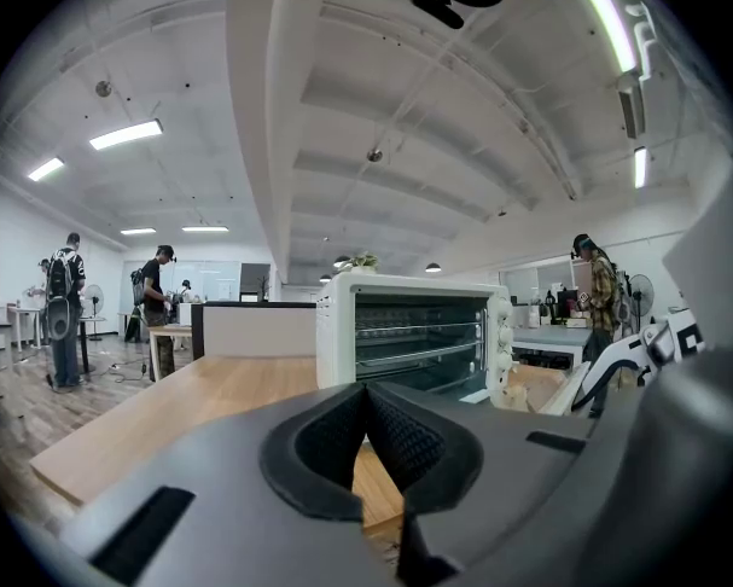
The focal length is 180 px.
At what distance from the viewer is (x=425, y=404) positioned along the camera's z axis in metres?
0.078

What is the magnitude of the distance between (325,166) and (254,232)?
9.813ft

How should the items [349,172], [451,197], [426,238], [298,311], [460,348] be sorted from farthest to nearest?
1. [426,238]
2. [451,197]
3. [349,172]
4. [298,311]
5. [460,348]

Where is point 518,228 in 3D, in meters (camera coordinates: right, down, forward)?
(4.324, -1.840, 4.151)

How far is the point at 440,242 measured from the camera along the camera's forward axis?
623.5cm

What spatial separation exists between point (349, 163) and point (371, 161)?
1.378 m

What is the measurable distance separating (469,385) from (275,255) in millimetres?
4063

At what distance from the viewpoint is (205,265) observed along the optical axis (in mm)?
4046

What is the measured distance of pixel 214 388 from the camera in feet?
1.224

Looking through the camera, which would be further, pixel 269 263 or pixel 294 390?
pixel 269 263

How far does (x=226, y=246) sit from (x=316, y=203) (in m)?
2.887

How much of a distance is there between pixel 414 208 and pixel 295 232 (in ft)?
11.915

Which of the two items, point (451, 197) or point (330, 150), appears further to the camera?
point (451, 197)

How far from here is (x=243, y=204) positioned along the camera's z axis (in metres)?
3.746

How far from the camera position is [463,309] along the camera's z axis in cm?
41.2

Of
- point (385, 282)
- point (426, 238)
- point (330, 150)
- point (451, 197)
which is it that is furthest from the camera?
point (426, 238)

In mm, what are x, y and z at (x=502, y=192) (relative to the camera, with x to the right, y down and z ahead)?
(3276, -2423, 3453)

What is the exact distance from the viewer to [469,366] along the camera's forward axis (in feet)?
1.296

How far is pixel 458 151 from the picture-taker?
247.5 centimetres

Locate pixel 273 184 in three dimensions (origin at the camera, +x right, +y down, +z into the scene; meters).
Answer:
(-0.935, -1.110, 1.558)

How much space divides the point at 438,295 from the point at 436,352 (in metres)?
0.105

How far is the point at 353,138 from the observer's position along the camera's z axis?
244.1 centimetres

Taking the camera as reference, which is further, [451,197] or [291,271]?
[291,271]
